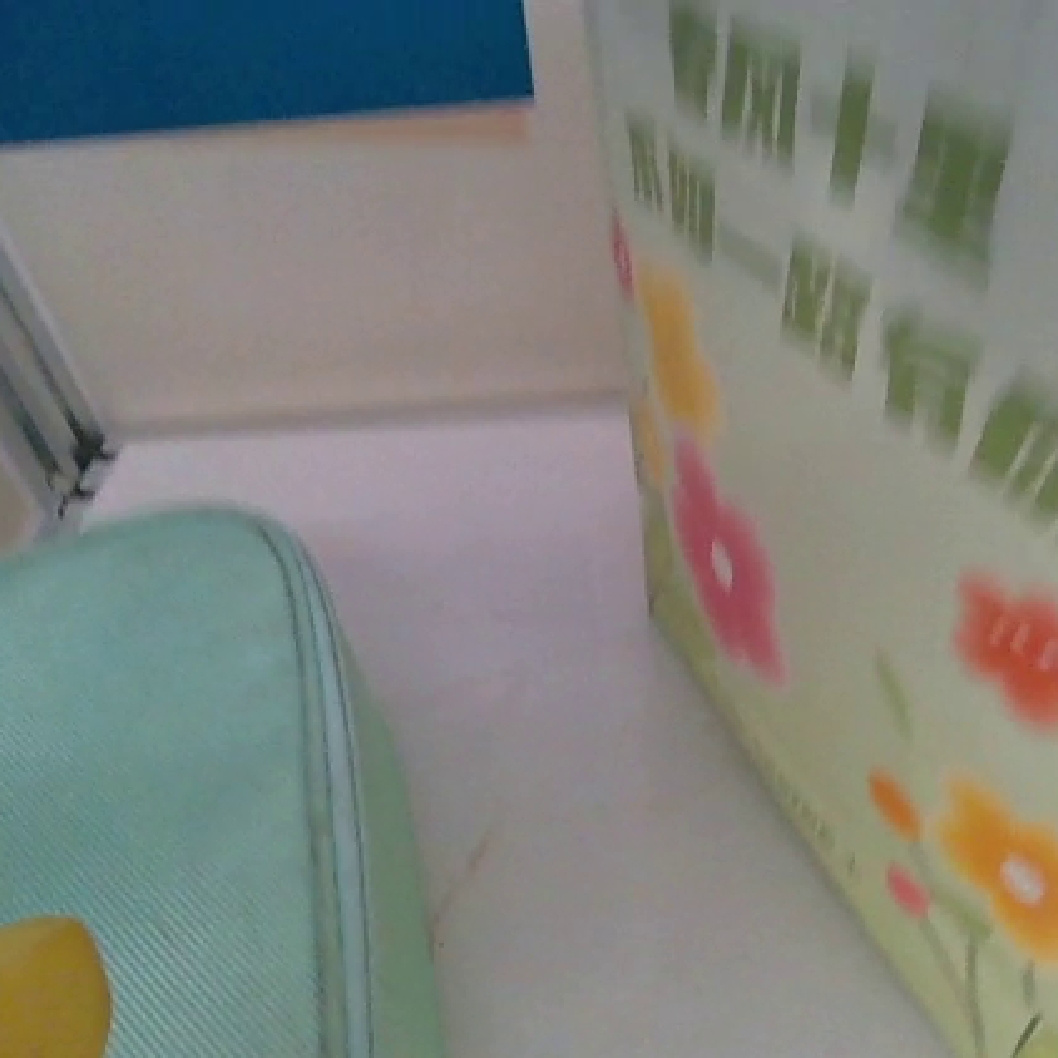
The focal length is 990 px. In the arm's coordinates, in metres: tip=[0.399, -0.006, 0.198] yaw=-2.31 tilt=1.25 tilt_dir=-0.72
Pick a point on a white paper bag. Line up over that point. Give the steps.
White paper bag: at (951, 502)
Where the gripper would land: below the picture
Offset right in the picture ≈ 0.057 m
Offset up in the picture ≈ 0.077 m
Picture right, in the arm's axes = (cos(yaw), sin(yaw)) = (cos(-2.31), sin(-2.31)) = (-0.674, -0.739)
Picture up, in the arm's axes = (-sin(yaw), cos(yaw)) = (0.739, -0.674)
Move = offset right · picture right + offset up · picture up = 0.057 · (-0.674, -0.739) + 0.077 · (0.739, -0.674) = (0.018, -0.094) m
New position = tip + move = (0.399, -0.006) + (0.018, -0.094) = (0.417, -0.100) m
Distance to move = √(0.018² + (-0.094)²) = 0.096 m
Lined up already (within 0.02 m)? 0.096 ≥ 0.02, so no
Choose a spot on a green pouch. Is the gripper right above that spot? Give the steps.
Green pouch: at (23, 753)
Where the gripper would land: below the picture
Offset right in the picture ≈ -0.145 m
Offset up in the picture ≈ 0.103 m
Picture right, in the arm's axes = (cos(yaw), sin(yaw)) = (cos(-2.31), sin(-2.31)) = (-0.674, -0.739)
Picture up, in the arm's axes = (-sin(yaw), cos(yaw)) = (0.739, -0.674)
Move = offset right · picture right + offset up · picture up = -0.145 · (-0.674, -0.739) + 0.103 · (0.739, -0.674) = (0.174, 0.038) m
New position = tip + move = (0.399, -0.006) + (0.174, 0.038) = (0.573, 0.032) m
Distance to move = √(0.174² + 0.038²) = 0.178 m
Lined up (within 0.02 m)? 0.178 ≥ 0.02, so no
